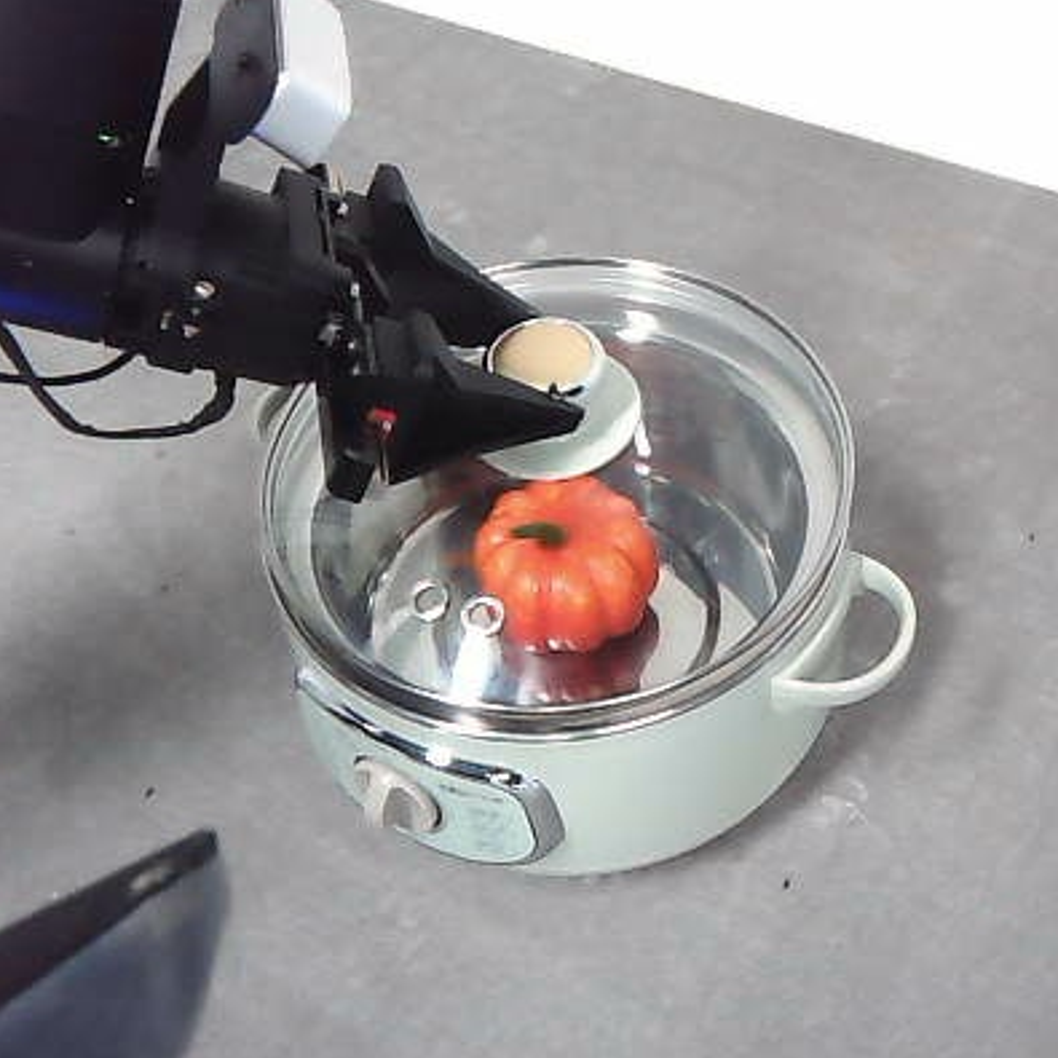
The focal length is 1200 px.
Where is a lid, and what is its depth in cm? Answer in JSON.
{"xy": [729, 454], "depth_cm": 55.3}
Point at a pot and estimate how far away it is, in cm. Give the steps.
Pixel: (504, 753)
Edge pixels: (298, 667), (851, 465)
Apparent size = √((851 − 298)² + (667 − 465)²) = 589 px
Physical size ≈ 23.0 cm
Depth = focal length × physical size ÷ apparent size = 1200 × 23.0 ÷ 589 = 46.9 cm
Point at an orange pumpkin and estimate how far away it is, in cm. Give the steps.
Pixel: (563, 553)
Edge pixels: (498, 597), (644, 524)
Apparent size = √((644 − 498)² + (597 − 524)²) = 163 px
Physical size ≈ 7.1 cm
Depth = focal length × physical size ÷ apparent size = 1200 × 7.1 ÷ 163 = 52.3 cm
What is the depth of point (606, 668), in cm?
54.9
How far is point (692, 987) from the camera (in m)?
0.505
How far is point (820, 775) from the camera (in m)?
0.562
